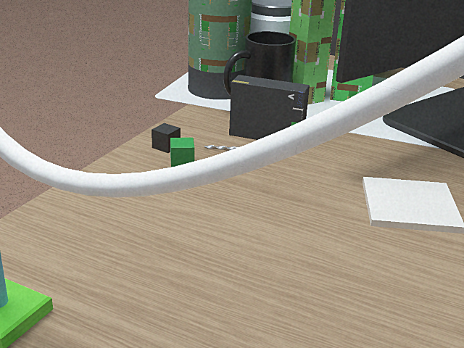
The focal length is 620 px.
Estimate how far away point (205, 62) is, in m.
0.867
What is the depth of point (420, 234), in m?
0.598
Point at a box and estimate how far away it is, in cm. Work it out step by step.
Location: (265, 106)
Endpoints: (230, 104), (305, 115)
Size in the image = sqrt((305 - 230)**2 + (115 - 104)**2) = 76 px
True size ~ 9.3 cm
Distance = focal length * true size / size in the image = 620 * 9.3 / 76 = 75.9 cm
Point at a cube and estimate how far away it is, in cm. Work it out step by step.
Location: (164, 136)
Endpoints: (160, 150), (168, 125)
Size in the image = sqrt((168 - 160)**2 + (150 - 125)**2) = 26 px
True size ~ 3.2 cm
Distance = focal length * true size / size in the image = 620 * 3.2 / 26 = 76.3 cm
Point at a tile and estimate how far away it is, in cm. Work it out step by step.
Location: (411, 205)
Endpoints: (366, 201), (457, 208)
Size in the image = sqrt((457 - 366)**2 + (208 - 201)**2) = 91 px
True size ~ 9.1 cm
Distance = focal length * true size / size in the image = 620 * 9.1 / 91 = 62.0 cm
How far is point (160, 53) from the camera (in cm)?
362.7
